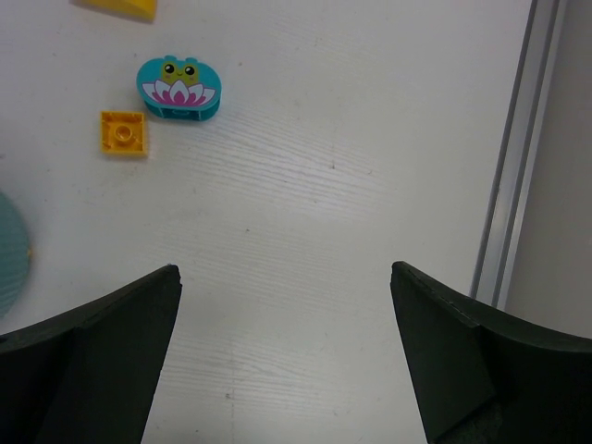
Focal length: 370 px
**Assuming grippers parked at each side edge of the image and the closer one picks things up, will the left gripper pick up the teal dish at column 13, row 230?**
yes

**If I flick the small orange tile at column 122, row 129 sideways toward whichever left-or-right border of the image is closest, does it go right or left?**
left

